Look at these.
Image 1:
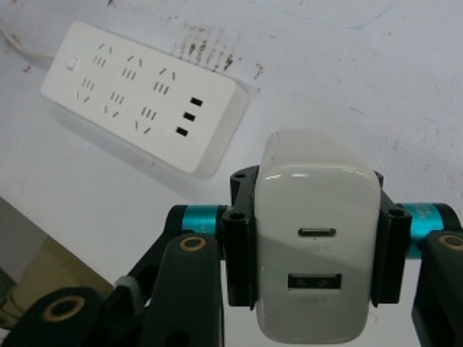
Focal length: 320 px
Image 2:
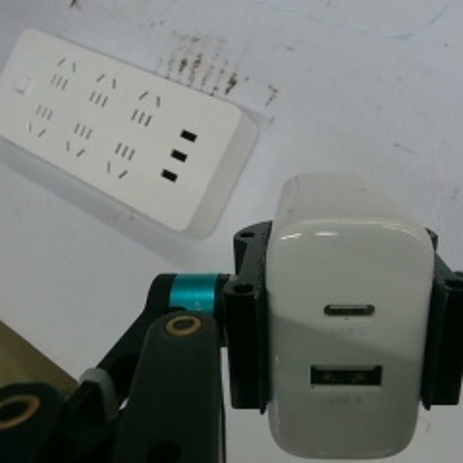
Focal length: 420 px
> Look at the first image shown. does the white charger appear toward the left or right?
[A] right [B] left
A
